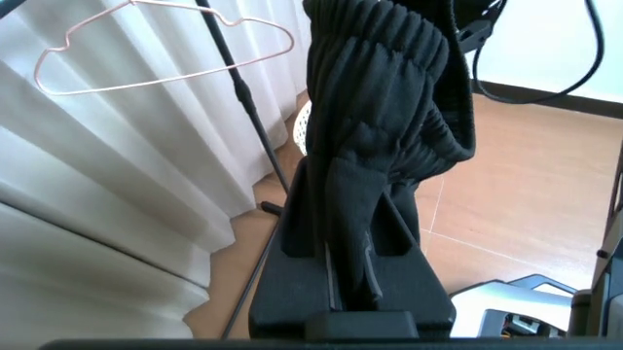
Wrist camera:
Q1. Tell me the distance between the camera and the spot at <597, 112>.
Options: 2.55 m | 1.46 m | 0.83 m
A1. 1.46 m

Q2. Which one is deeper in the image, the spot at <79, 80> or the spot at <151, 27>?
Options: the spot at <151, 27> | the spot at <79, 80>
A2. the spot at <151, 27>

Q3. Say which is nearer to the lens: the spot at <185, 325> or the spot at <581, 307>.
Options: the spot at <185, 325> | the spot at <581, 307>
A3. the spot at <581, 307>

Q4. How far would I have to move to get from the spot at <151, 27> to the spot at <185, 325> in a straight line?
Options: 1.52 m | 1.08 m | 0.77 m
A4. 1.08 m

